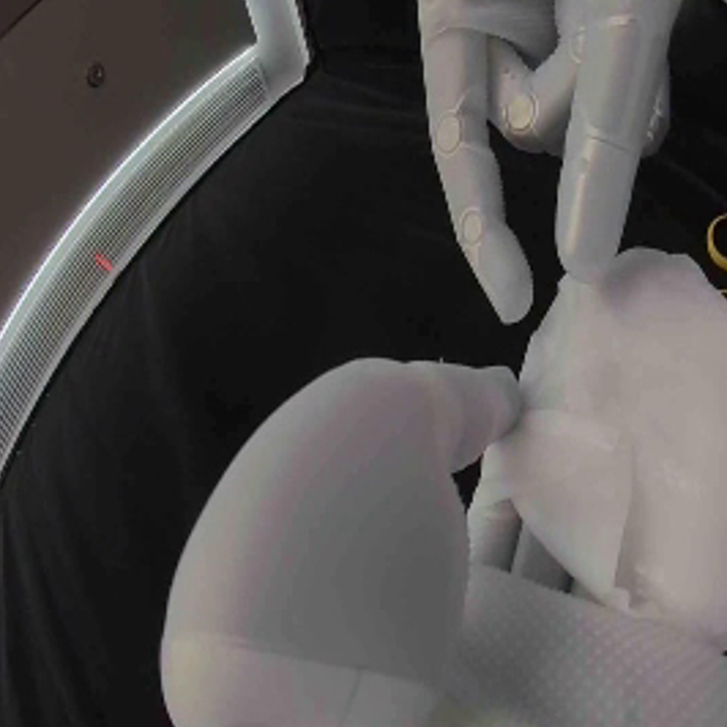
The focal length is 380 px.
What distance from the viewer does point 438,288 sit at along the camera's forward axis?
0.77 m

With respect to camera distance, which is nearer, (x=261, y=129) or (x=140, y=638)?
(x=140, y=638)

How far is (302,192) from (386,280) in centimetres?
42.0

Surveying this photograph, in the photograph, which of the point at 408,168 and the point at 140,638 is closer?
the point at 140,638

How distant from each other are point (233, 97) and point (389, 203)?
844 millimetres

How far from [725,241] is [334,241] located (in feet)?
2.71

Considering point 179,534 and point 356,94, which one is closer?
point 179,534

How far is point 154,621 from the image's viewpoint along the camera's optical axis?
636mm

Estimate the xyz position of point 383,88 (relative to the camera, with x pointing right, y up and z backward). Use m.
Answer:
(0.050, 0.793, -1.210)

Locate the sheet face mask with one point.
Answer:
(654, 457)

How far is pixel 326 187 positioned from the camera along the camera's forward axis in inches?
40.56

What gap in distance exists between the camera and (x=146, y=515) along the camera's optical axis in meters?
0.75

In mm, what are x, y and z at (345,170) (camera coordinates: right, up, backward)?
(-61, 451, -1042)

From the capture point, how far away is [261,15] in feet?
3.92

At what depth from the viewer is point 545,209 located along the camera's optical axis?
2.528 ft

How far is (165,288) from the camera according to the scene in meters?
1.06

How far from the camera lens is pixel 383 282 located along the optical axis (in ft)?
2.67

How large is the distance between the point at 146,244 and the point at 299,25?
0.91m
